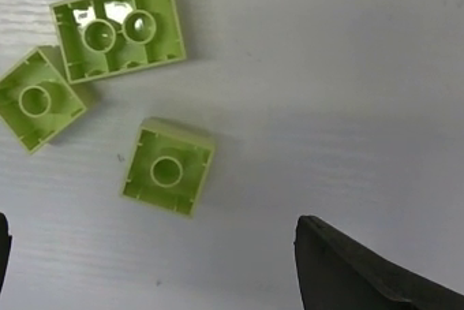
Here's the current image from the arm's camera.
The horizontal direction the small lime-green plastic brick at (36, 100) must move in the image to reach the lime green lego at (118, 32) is right.
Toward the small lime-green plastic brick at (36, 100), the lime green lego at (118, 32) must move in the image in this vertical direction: down.
